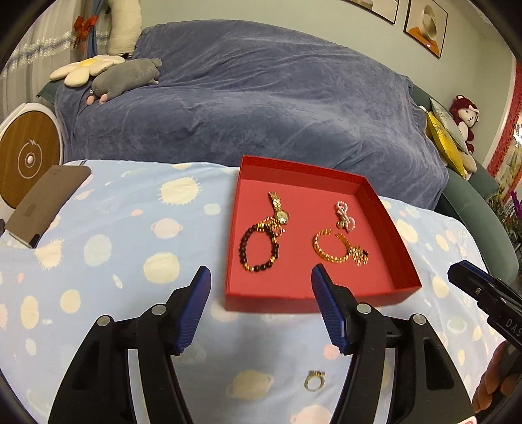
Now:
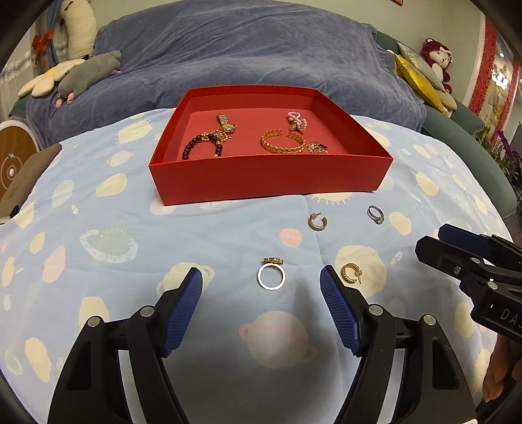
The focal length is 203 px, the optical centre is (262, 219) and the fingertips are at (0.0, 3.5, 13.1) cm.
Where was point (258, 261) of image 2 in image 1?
[306, 371]
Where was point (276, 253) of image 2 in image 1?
[320, 365]
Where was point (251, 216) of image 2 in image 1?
[303, 332]
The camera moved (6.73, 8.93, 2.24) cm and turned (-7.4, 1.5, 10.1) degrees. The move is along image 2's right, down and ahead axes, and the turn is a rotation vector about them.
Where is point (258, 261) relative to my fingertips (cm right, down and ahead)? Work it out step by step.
Match in image 1: (306, 371)
Lens distortion: too large to triangulate
Depth ≈ 15.5 cm
Right of the camera = (x - centre x) * depth / focal length = (258 - 262) * 15.5 / 203 = -0.3 cm
Down from the camera = (y - centre y) * depth / focal length = (261 - 219) * 15.5 / 203 = 3.2 cm
Offset = (right, down, depth) - fingertips = (-0.3, 3.2, 15.5) - (0.0, 3.5, 13.1) = (-0.3, -0.3, 2.4) cm
Between the fingers? no
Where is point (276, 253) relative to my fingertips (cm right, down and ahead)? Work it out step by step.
Match in image 1: (320, 365)
Lens distortion: too large to triangulate
Depth ≈ 16.1 cm
Right of the camera = (x - centre x) * depth / focal length = (276 - 262) * 16.1 / 203 = 1.1 cm
Down from the camera = (y - centre y) * depth / focal length = (253 - 219) * 16.1 / 203 = 2.7 cm
Offset = (right, down, depth) - fingertips = (1.1, 2.7, 16.1) - (0.0, 3.5, 13.1) = (1.1, -0.8, 3.0) cm
Between the fingers? no
